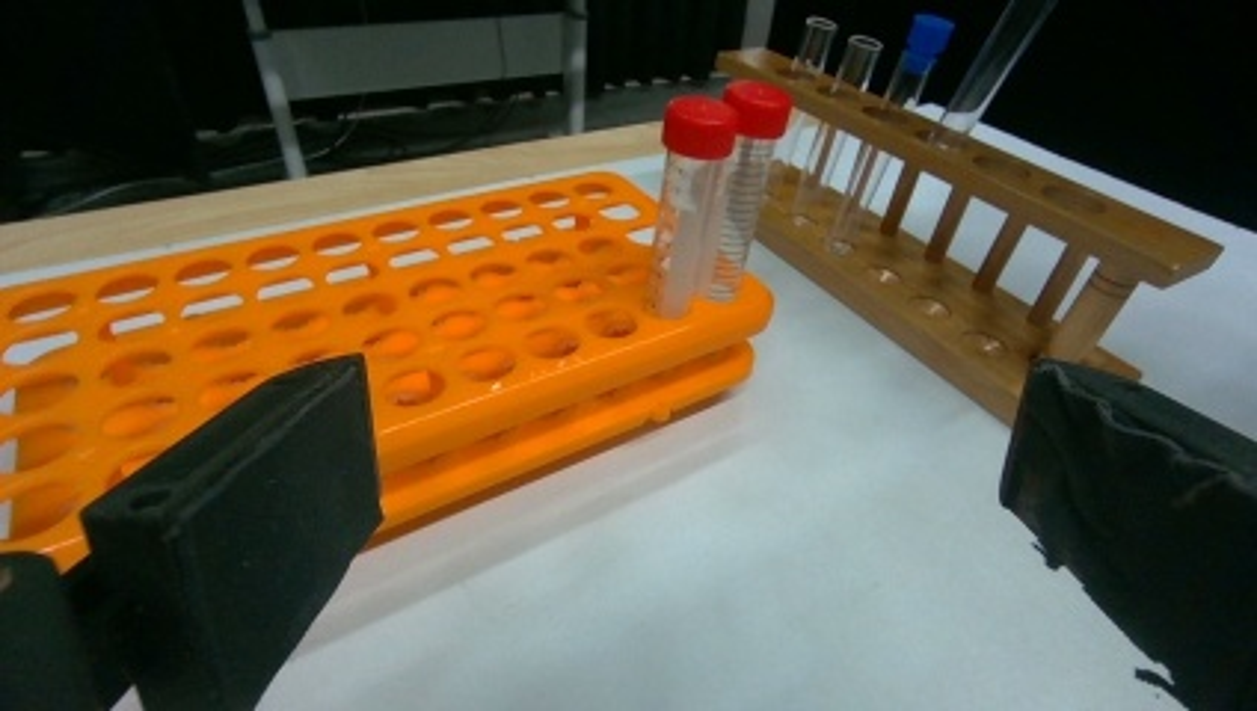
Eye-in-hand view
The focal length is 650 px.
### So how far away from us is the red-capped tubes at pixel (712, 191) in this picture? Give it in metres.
0.192m

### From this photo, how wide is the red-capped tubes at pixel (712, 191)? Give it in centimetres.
2.2cm

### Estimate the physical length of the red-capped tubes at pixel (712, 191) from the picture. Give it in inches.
2.8in

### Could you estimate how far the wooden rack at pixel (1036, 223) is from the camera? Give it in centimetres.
23.5cm

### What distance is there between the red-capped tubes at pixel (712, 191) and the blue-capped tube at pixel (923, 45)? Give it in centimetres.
15.0cm

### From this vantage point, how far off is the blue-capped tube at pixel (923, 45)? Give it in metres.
0.270m

